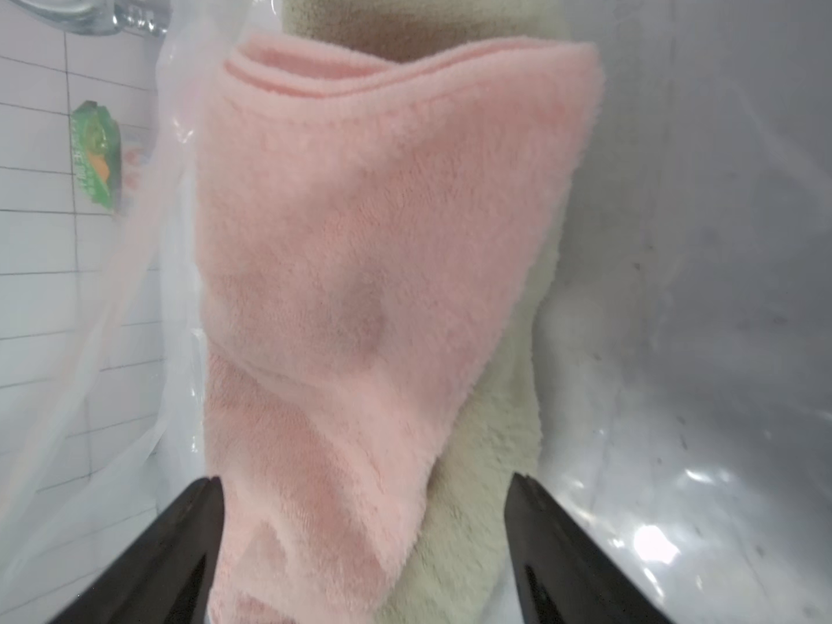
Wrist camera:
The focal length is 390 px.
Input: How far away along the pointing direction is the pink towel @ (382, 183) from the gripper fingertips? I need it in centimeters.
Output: 4.7cm
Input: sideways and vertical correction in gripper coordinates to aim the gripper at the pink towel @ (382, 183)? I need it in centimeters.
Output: right 0.3cm, up 6.1cm
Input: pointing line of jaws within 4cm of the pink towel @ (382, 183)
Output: no
